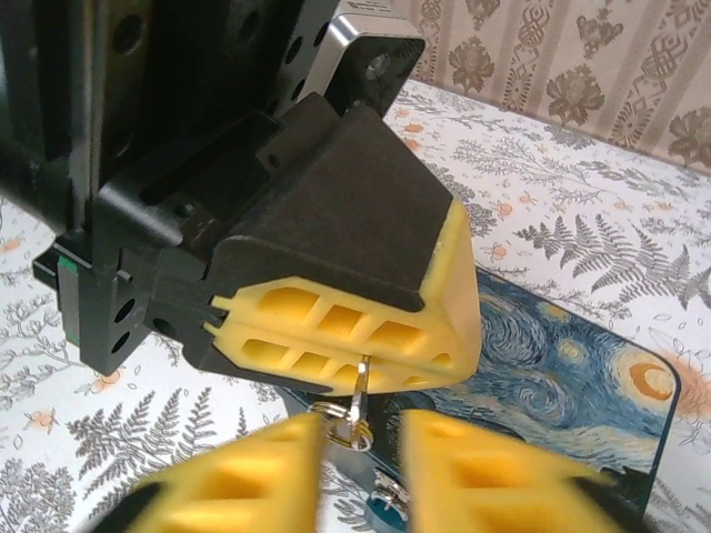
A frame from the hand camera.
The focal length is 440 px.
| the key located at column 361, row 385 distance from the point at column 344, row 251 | 37 millimetres |
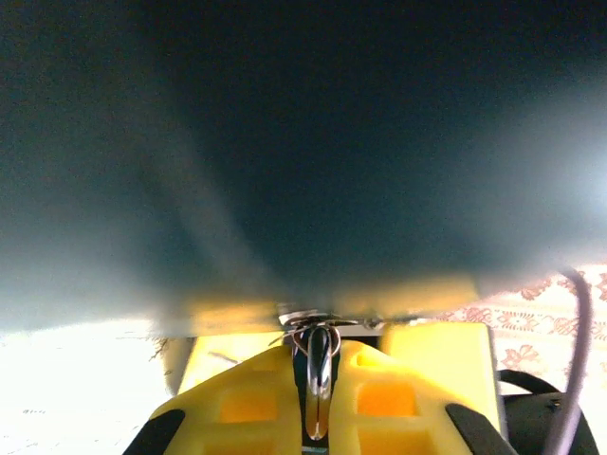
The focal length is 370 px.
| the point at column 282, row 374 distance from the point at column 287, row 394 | 8 millimetres |
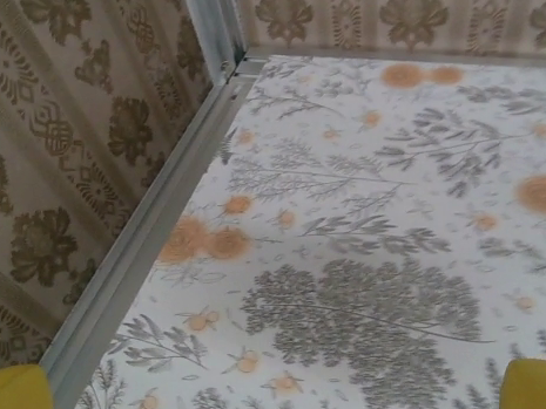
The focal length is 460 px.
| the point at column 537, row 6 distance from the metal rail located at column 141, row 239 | 419 millimetres |
